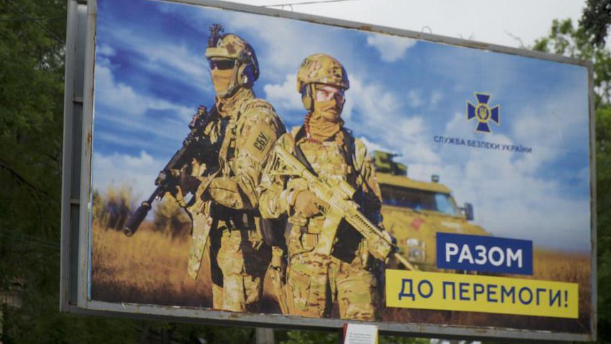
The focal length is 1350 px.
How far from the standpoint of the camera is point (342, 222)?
16191 mm

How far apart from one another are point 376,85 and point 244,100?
1.85 meters

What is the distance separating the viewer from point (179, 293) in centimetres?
1526

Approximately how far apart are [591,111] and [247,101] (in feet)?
16.5

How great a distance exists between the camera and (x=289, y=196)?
1598 cm

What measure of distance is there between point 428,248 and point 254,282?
2.38m

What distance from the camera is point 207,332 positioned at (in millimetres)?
39094

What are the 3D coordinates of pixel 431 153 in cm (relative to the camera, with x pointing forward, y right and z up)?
(1699, 158, 24)

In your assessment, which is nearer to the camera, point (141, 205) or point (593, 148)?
point (141, 205)

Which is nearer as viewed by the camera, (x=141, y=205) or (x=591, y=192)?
(x=141, y=205)

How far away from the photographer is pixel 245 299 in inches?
612

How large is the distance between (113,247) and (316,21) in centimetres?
390

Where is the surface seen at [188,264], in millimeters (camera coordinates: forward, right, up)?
(15349, -1335, -1047)

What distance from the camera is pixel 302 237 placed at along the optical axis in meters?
15.9

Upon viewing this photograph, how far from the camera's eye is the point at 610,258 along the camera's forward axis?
93.1 feet

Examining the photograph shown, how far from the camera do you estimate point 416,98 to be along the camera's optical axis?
17.1 metres

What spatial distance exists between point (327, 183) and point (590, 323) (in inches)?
162

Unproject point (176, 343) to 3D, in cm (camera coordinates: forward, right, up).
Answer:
(4209, -401, -536)

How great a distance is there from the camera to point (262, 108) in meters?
16.1

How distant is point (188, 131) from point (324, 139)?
5.80ft
